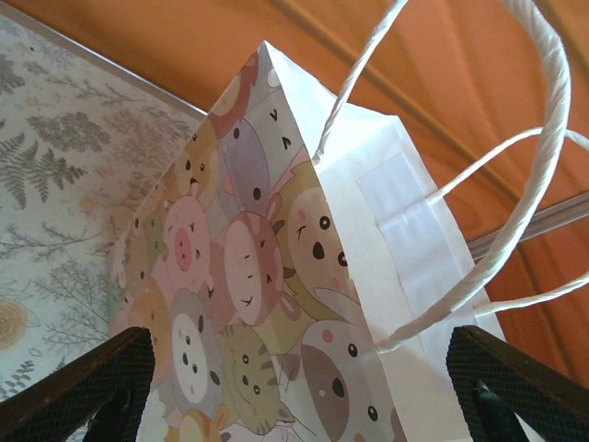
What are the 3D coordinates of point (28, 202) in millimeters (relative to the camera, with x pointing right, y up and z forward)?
(-239, 16, 319)

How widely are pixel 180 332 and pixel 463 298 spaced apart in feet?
0.579

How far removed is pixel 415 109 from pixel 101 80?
0.448 metres

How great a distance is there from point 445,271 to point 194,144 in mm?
173

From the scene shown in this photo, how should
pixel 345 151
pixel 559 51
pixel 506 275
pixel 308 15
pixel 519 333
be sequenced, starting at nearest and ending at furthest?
pixel 559 51 < pixel 345 151 < pixel 308 15 < pixel 519 333 < pixel 506 275

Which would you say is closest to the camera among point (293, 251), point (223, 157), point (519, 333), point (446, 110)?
point (293, 251)

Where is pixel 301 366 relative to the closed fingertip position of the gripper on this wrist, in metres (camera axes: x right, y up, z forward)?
(0.001, -0.026, 0.050)

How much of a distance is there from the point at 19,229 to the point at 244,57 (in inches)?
13.26

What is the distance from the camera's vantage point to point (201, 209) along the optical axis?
0.678 feet

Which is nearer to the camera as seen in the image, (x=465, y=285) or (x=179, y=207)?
(x=465, y=285)

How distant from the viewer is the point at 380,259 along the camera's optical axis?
243mm

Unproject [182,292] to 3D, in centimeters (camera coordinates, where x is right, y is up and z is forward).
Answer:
(-6.8, -4.4, 21.7)

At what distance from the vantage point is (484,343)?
7.9cm

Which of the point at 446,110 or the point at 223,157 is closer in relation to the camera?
the point at 223,157

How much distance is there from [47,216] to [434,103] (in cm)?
53.6

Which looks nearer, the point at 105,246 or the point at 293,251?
the point at 293,251

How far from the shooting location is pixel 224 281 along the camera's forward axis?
0.611 feet

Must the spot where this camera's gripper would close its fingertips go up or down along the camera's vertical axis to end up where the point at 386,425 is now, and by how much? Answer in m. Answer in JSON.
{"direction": "down", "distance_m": 0.033}

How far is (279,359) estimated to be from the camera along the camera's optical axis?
0.154m

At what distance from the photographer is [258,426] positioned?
0.537 feet

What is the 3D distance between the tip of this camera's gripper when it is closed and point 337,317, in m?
0.039

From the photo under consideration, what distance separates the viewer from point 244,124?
0.179 meters

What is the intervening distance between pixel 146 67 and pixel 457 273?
0.473 meters

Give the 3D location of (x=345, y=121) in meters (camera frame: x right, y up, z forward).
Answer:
(0.030, 0.059, 0.214)

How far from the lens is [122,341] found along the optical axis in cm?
8.2

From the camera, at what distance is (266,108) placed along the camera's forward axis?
166 millimetres

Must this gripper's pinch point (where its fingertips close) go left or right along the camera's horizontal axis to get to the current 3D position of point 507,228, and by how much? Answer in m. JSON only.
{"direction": "right", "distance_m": 0.045}
